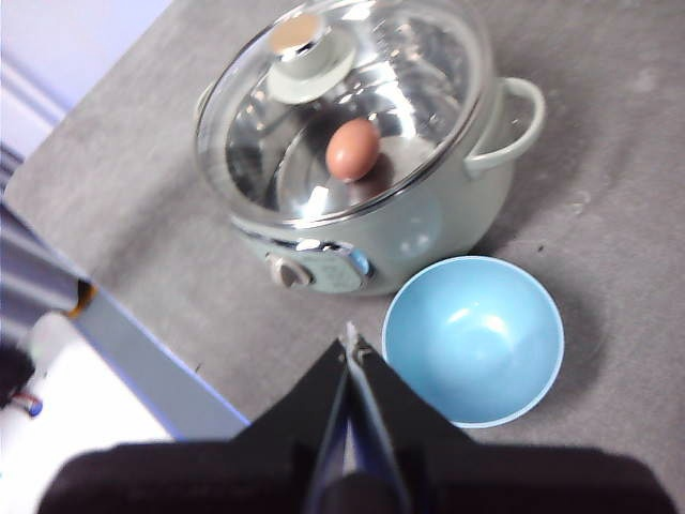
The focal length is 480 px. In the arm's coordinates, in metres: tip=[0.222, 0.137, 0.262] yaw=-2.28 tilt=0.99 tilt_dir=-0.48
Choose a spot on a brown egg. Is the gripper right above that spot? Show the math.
Brown egg: pixel (353, 149)
Where the gripper would land: (465, 485)
Gap right in the picture ≈ -0.050 m
Gap up in the picture ≈ 0.243 m
Picture right, in the arm's axes = (cos(yaw), sin(yaw)) = (cos(-2.28), sin(-2.28)) = (-0.651, -0.759)
Picture up, in the arm's axes = (-sin(yaw), cos(yaw)) = (0.759, -0.651)
Move = gap right × picture right + gap up × picture up = -0.050 × (-0.651, -0.759) + 0.243 × (0.759, -0.651) = (0.217, -0.120) m
Target = tip + move = (0.222, 0.137) + (0.217, -0.120) = (0.439, 0.017) m
Distance to move = √(0.217² + (-0.120)²) = 0.248 m
Lined up (within 0.02 m)? 0.248 ≥ 0.02, so no
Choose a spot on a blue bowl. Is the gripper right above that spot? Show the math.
Blue bowl: pixel (474, 331)
Where the gripper would land: (465, 485)
Gap right in the picture ≈ 0.022 m
Gap up in the picture ≈ 0.105 m
Picture right, in the arm's axes = (cos(yaw), sin(yaw)) = (cos(-2.28), sin(-2.28)) = (-0.651, -0.759)
Picture up, in the arm's axes = (-sin(yaw), cos(yaw)) = (0.759, -0.651)
Move = gap right × picture right + gap up × picture up = 0.022 × (-0.651, -0.759) + 0.105 × (0.759, -0.651) = (0.065, -0.085) m
Target = tip + move = (0.222, 0.137) + (0.065, -0.085) = (0.287, 0.052) m
Distance to move = √(0.065² + (-0.085)²) = 0.107 m
Lined up (within 0.02 m)? 0.107 ≥ 0.02, so no
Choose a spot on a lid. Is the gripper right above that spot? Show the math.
Lid: pixel (400, 64)
Where the gripper would land: (465, 485)
Gap right in the picture ≈ -0.002 m
Gap up in the picture ≈ 0.304 m
Picture right, in the arm's axes = (cos(yaw), sin(yaw)) = (cos(-2.28), sin(-2.28)) = (-0.651, -0.759)
Picture up, in the arm's axes = (-sin(yaw), cos(yaw)) = (0.759, -0.651)
Move = gap right × picture right + gap up × picture up = -0.002 × (-0.651, -0.759) + 0.304 × (0.759, -0.651) = (0.232, -0.196) m
Target = tip + move = (0.222, 0.137) + (0.232, -0.196) = (0.454, -0.059) m
Distance to move = √(0.232² + (-0.196)²) = 0.304 m
Lined up (within 0.02 m)? 0.304 ≥ 0.02, so no
